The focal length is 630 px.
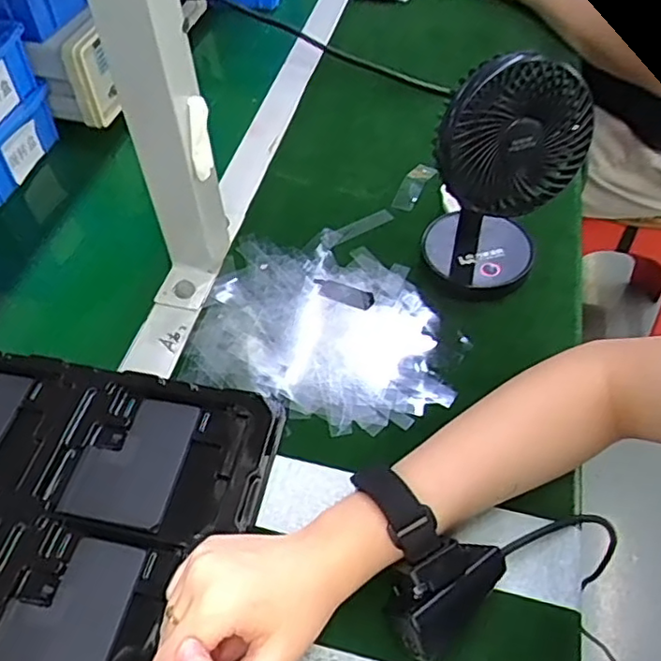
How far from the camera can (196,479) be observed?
0.420 m

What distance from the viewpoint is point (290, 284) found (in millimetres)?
556

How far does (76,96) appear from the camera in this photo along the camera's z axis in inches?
26.08

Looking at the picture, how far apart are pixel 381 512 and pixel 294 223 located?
355 mm

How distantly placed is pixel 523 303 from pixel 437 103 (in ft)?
1.209

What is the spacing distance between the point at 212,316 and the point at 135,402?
10.7 centimetres

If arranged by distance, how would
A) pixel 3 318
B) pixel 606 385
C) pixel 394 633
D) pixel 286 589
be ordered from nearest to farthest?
pixel 286 589
pixel 394 633
pixel 606 385
pixel 3 318

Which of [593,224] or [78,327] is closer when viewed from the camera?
[78,327]

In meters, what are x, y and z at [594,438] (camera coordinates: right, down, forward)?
(0.172, 0.071, 0.415)

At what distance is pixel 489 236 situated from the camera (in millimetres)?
563

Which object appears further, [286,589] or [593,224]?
[593,224]

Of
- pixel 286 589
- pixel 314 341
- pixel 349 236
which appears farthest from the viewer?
pixel 349 236

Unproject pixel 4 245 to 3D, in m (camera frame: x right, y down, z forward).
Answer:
(-0.342, -0.089, 0.665)

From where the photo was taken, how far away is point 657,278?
179.4 centimetres

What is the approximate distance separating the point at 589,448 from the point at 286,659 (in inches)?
9.14

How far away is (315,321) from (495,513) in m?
0.206

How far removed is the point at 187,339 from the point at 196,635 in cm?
26.0

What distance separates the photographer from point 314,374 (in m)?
0.492

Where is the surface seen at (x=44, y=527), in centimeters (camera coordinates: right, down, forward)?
(-17.7, 12.2, 39.3)

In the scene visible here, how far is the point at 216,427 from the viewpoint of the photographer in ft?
1.448

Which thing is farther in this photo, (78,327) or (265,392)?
(78,327)

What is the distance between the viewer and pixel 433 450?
402 mm

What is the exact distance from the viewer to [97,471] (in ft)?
1.393
